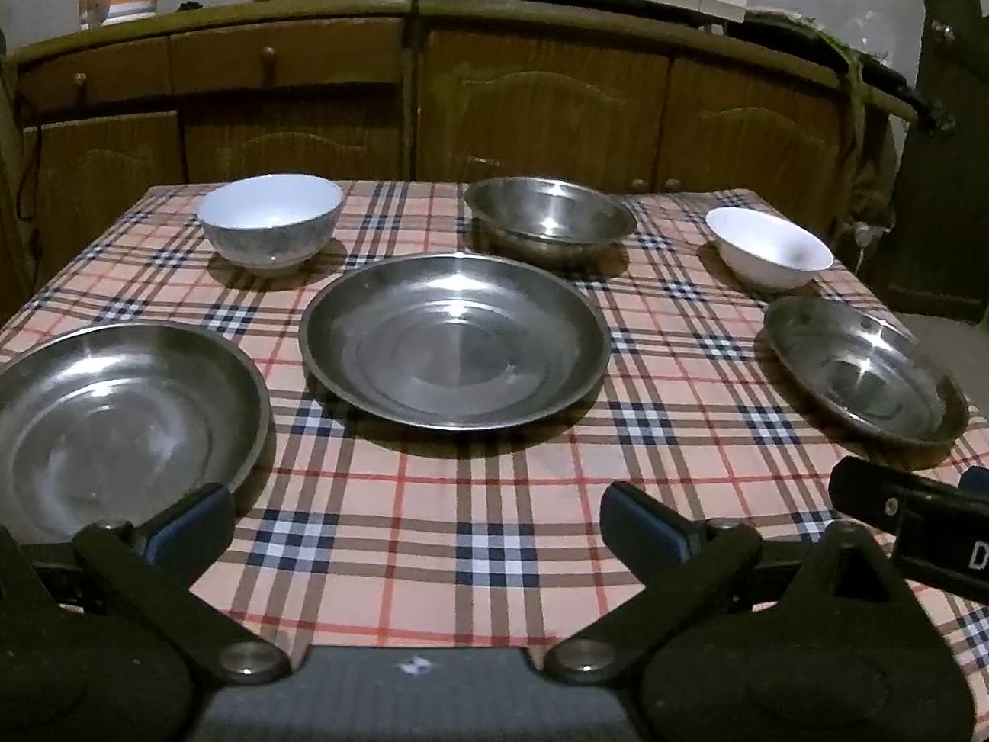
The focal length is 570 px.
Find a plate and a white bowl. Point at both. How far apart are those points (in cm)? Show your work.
Plate: at (428, 342), depth ≈ 41.1 cm
White bowl: at (292, 231), depth ≈ 42.8 cm
Offset in the image plane ≈ 13.6 cm
Depth offset = 42.8 − 41.1 = 1.7 cm
Distance = √(offset in the image plane² + depth offset²) = √(13.6² + 1.7²) = 13.7 cm
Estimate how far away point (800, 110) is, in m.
0.697
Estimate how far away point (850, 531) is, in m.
0.078
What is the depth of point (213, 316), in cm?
43.2
